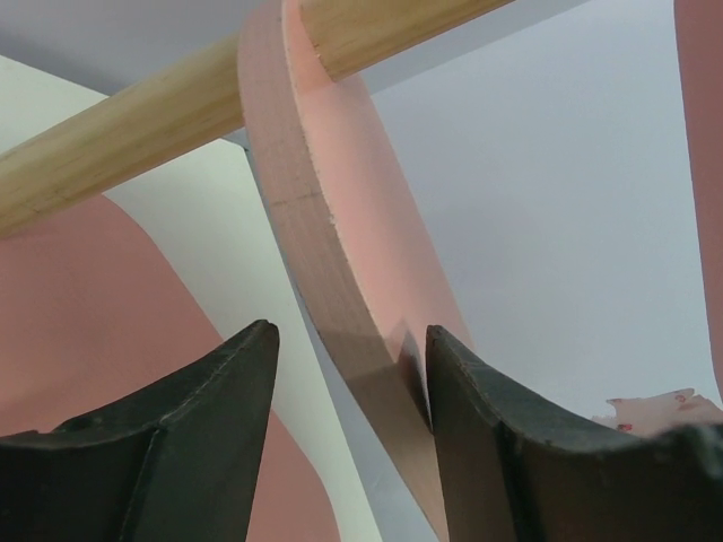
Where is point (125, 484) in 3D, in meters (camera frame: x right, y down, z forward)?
(-0.027, 0.025, 0.056)

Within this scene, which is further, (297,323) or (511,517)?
(297,323)

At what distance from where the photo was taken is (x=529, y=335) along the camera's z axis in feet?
1.864

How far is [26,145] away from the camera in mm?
191

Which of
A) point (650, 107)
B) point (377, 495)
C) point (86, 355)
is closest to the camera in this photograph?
point (86, 355)

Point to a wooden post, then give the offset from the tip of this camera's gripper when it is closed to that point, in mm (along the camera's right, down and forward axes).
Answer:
(172, 113), offset (-63, -74, 23)

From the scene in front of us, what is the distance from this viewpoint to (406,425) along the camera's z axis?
13.5 centimetres

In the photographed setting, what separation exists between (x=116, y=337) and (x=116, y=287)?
3.0 cm

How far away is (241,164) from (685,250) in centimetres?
49.7

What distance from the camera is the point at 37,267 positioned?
22.7 cm

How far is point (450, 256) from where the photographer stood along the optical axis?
0.582 metres

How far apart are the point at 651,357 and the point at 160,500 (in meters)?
0.595

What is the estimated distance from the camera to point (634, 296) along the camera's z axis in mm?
540

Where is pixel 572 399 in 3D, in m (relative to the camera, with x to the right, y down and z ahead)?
(0.246, 0.150, 0.563)

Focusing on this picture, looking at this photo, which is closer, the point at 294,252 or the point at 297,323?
the point at 294,252

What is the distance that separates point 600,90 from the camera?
53.0 cm

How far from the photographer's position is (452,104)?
568 millimetres

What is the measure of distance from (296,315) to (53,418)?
1.152ft
